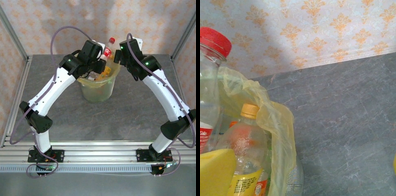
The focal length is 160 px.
Along where the gripper points, the separation between its tips and the orange-capped bottle seen at column 248, row 143 is 88 millimetres.
The side-to-side move that centers the gripper on the orange-capped bottle seen at column 248, row 143 is 85 millimetres to the left.
